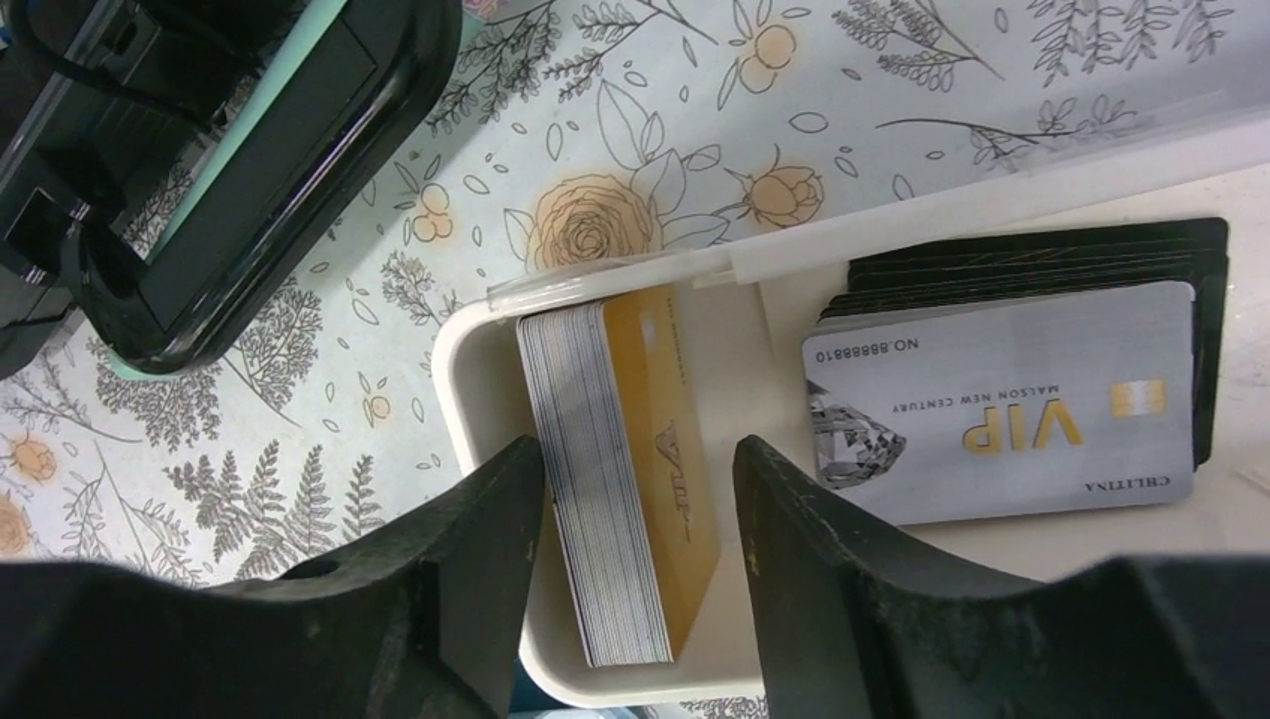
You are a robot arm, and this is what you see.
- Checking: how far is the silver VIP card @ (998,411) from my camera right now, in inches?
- 6.3 in.
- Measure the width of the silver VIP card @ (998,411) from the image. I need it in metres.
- 0.054 m.
